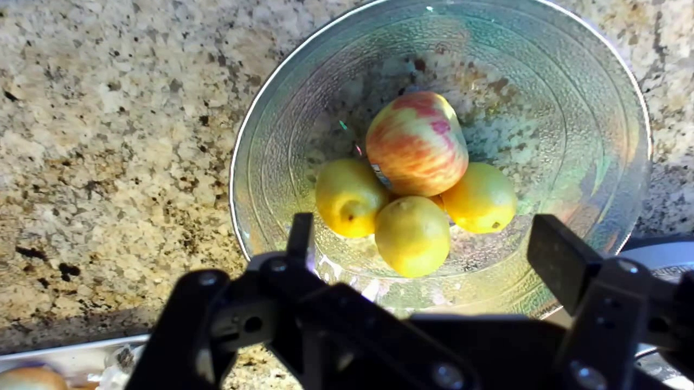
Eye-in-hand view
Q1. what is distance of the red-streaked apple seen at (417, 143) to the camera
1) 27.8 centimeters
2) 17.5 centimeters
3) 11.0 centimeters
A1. 1)

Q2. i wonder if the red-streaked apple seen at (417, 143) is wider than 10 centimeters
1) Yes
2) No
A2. 2)

